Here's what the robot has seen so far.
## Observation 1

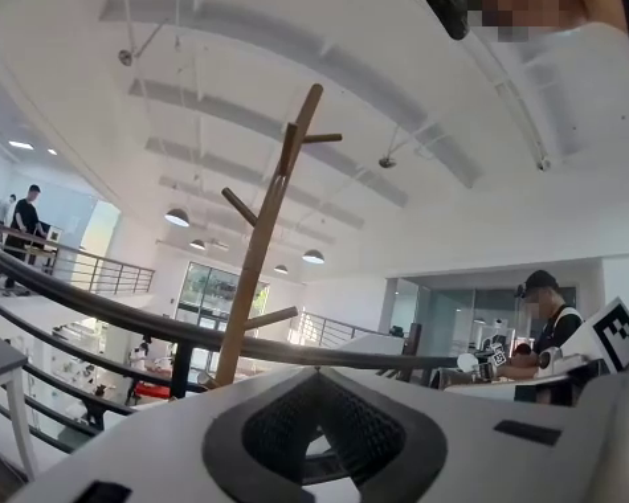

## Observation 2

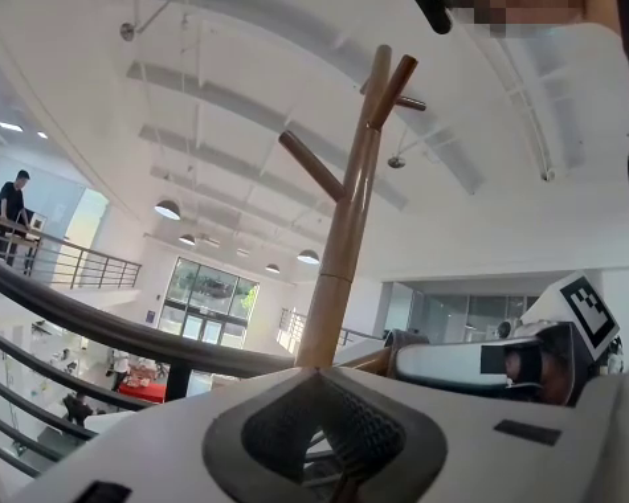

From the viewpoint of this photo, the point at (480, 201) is 2.8 m away.
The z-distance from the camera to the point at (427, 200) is 3.4 m.
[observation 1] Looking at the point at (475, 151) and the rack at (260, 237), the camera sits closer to the rack at (260, 237).
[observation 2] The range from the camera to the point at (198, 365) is 0.5 m.
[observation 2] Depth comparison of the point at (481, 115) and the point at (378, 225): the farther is the point at (378, 225).
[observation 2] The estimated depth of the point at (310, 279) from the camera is 6.2 m.
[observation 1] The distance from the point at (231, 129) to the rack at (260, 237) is 3.8 m.
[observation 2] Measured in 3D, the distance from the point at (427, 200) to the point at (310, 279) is 4.0 m.
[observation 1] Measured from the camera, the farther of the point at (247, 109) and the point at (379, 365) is the point at (247, 109).
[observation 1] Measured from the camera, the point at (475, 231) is 2.7 m away.
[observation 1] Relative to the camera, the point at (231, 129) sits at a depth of 3.2 m.
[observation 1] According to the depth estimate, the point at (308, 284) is 6.7 m from the camera.
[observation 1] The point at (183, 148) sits 3.6 m from the camera.
